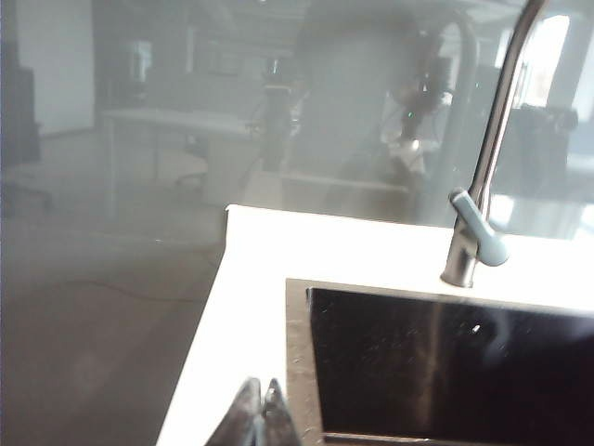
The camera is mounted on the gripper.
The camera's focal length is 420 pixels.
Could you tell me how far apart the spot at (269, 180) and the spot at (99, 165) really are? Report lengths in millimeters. Best guess: 234 millimeters.
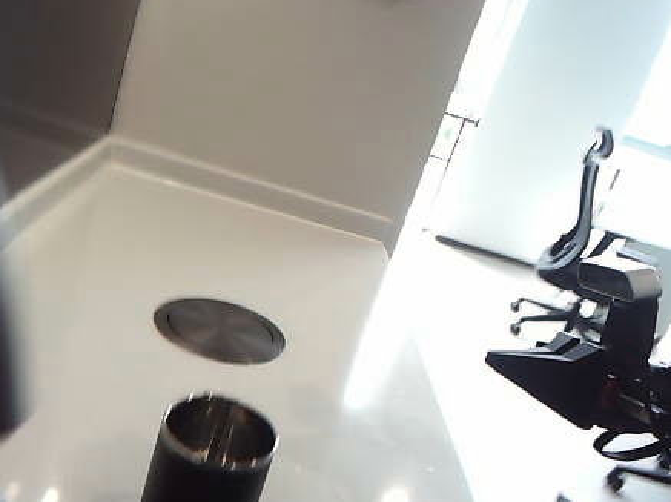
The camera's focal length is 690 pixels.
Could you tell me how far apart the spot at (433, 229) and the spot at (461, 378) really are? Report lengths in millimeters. Best guess: 1727 millimeters.
